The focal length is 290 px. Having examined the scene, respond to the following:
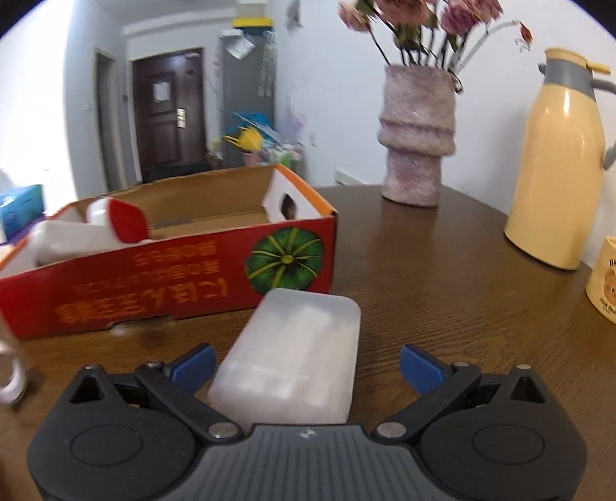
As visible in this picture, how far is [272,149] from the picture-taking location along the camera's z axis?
1.893 meters

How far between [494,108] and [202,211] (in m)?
0.666

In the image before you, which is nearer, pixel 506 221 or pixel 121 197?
pixel 121 197

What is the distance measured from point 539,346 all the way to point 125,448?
27.2 centimetres

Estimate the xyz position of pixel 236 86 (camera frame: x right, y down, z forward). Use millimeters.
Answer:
(-718, -1915, 2325)

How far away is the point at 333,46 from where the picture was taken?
3.719 ft

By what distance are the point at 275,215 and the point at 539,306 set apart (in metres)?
0.330

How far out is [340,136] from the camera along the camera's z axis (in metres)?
1.323

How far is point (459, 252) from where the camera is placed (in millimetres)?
318

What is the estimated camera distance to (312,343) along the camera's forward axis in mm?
141

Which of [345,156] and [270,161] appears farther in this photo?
[270,161]

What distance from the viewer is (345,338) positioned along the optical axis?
0.478 ft

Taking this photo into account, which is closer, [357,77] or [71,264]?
[71,264]

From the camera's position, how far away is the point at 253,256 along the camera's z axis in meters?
0.201

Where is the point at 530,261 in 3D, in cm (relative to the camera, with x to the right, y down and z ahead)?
(30.2, -2.3, 30.4)

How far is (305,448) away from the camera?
0.050 metres

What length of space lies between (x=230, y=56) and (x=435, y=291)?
3.022 meters

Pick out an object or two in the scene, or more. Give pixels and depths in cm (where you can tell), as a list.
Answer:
- yellow thermos (558, 162)
- frosted plastic case (297, 355): 13.4 cm
- flower vase (418, 131): 38.3 cm
- cream mug (605, 281)
